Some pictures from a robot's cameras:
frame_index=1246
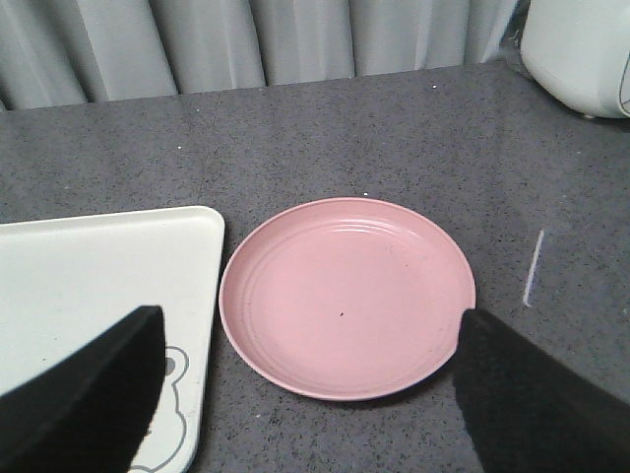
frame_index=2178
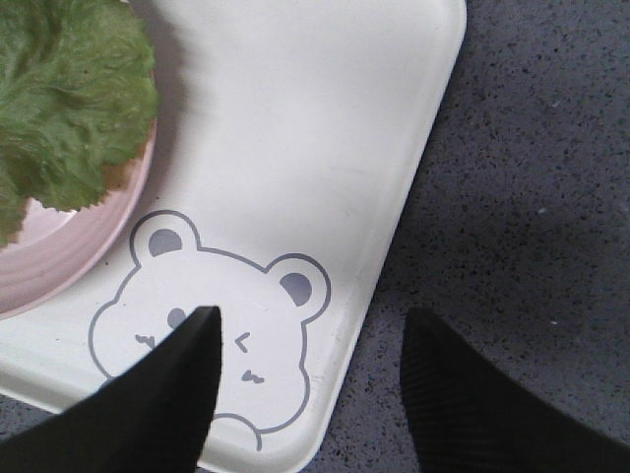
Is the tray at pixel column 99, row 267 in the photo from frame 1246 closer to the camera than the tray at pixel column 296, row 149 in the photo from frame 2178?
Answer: No
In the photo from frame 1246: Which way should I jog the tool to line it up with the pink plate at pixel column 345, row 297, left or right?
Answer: Right
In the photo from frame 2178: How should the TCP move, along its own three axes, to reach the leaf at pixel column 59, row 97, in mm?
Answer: Left by 118 mm, up by 43 mm, forward by 134 mm
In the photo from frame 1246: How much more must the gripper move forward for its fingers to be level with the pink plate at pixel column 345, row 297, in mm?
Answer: 253 mm
